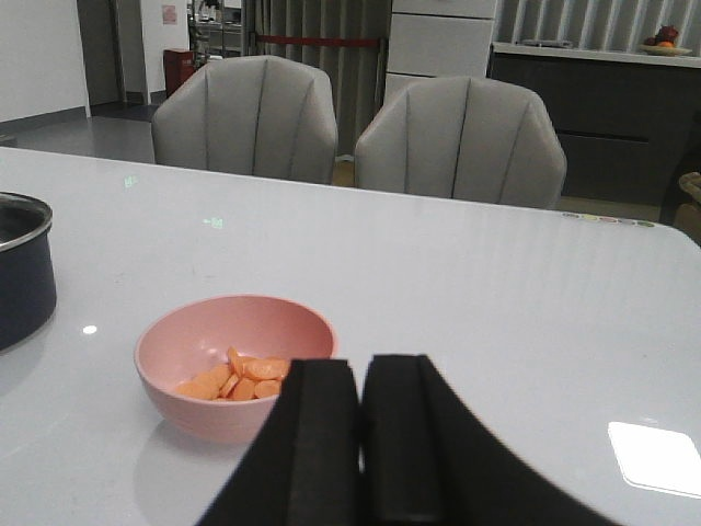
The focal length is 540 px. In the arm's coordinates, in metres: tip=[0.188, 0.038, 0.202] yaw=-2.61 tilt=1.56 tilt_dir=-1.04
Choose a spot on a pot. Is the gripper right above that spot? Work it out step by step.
Pot: at (27, 287)
Spot straight below the gripper: (360, 398)
Gap right in the image ≈ -0.266 m
Gap up in the image ≈ 0.306 m
Image right, in the arm's axes = (cos(yaw), sin(yaw)) = (cos(-2.61), sin(-2.61)) = (-0.862, -0.507)
Image up, in the arm's axes = (-sin(yaw), cos(yaw)) = (0.507, -0.862)
Move = gap right × image right + gap up × image up = -0.266 × (-0.862, -0.507) + 0.306 × (0.507, -0.862) = (0.384, -0.129) m
Target = tip + move = (0.188, 0.038) + (0.384, -0.129) = (0.572, -0.091) m
Distance to move = √(0.384² + (-0.129)²) = 0.405 m
Lined up (within 0.02 m)? 0.405 ≥ 0.02, so no
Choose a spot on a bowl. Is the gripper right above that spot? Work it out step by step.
Bowl: at (191, 340)
Spot straight below the gripper: (360, 398)
Gap right in the image ≈ -0.124 m
Gap up in the image ≈ 0.268 m
Image right, in the arm's axes = (cos(yaw), sin(yaw)) = (cos(-2.61), sin(-2.61)) = (-0.862, -0.507)
Image up, in the arm's axes = (-sin(yaw), cos(yaw)) = (0.507, -0.862)
Move = gap right × image right + gap up × image up = -0.124 × (-0.862, -0.507) + 0.268 × (0.507, -0.862) = (0.243, -0.168) m
Target = tip + move = (0.188, 0.038) + (0.243, -0.168) = (0.431, -0.130) m
Distance to move = √(0.243² + (-0.168)²) = 0.295 m
Lined up (within 0.02 m)? 0.295 ≥ 0.02, so no
